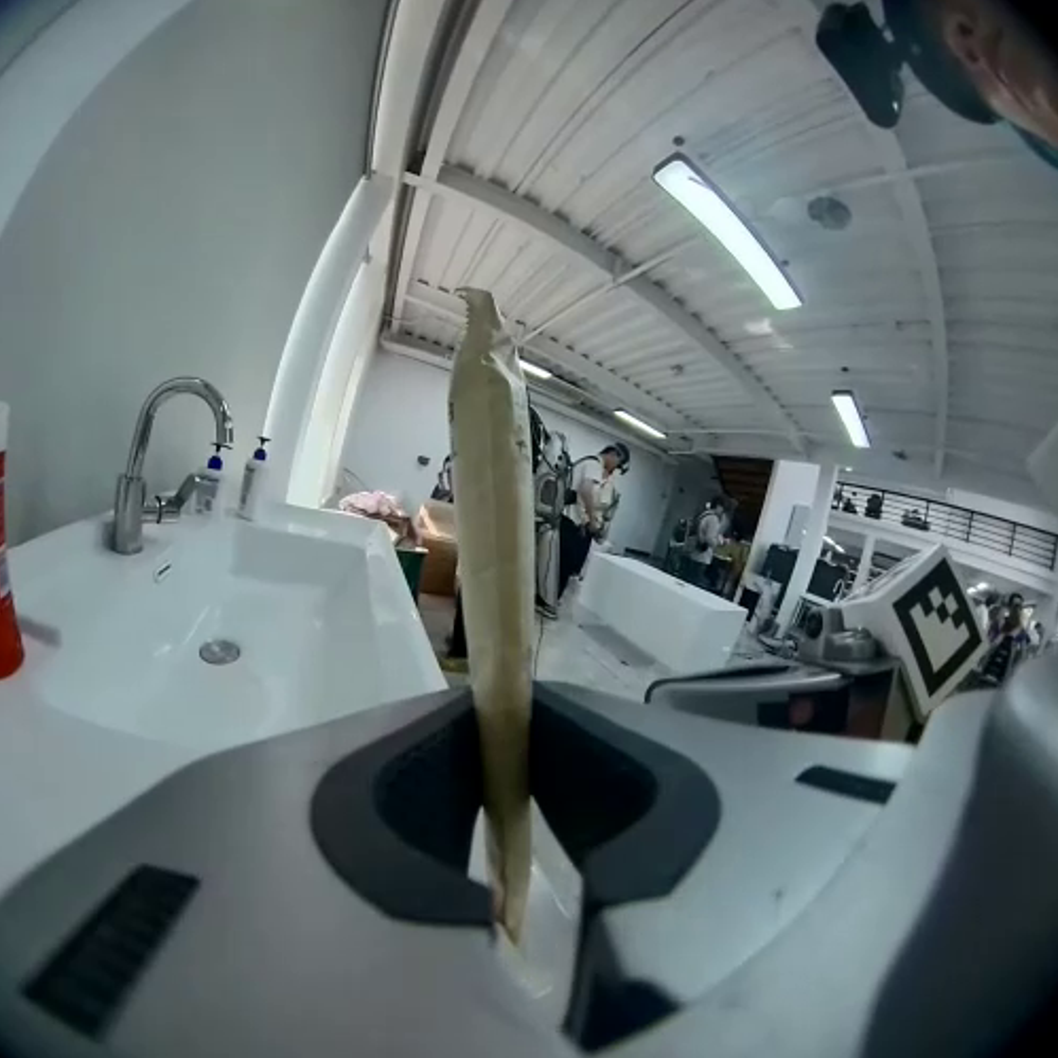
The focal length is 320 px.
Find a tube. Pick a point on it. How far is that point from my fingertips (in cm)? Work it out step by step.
Where the fingertips would meet: pixel (523, 672), depth ≈ 11.0 cm
Tube: pixel (495, 556), depth ≈ 9.2 cm
Ahead = object depth − fingertip depth = 9.2 − 11.0 = -1.8 cm
Right of the fingertips ≈ -1.0 cm
Down from the fingertips ≈ -4.5 cm
Total distance = √(ahead² + right² + down²) = √((-1.8)² + (-1.0)² + (-4.5)²) = 4.9 cm
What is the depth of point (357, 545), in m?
0.732
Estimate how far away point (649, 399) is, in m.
4.285
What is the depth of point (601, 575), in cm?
323.0
